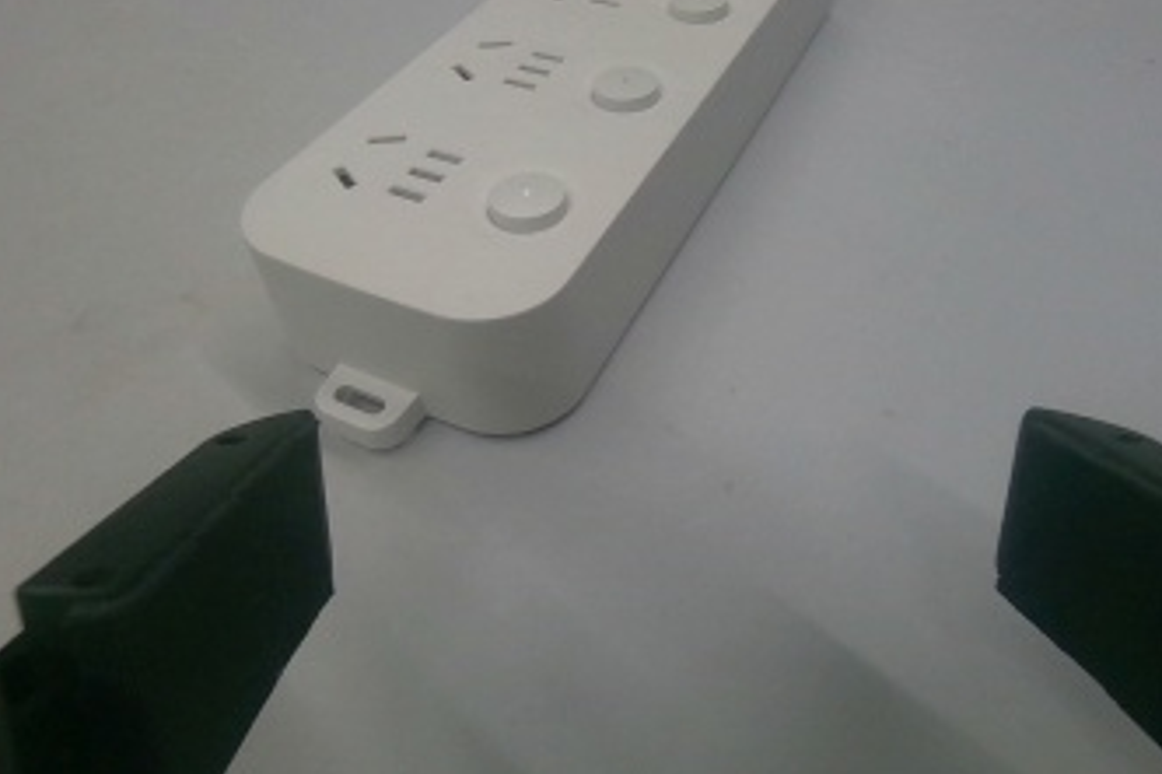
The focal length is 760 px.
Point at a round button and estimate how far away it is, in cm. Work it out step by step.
Position in the image: (526, 197)
Edges: (488, 203), (568, 203)
Apparent span = 568 − 488 = 80 px
True span ≈ 1.4 cm
Distance = focal length × true span / apparent span = 760 × 1.4 / 80 = 13.3 cm
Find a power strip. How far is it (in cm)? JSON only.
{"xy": [470, 225], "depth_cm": 13.5}
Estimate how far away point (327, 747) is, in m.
0.111
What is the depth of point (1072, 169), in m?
0.191
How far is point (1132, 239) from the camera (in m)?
0.174
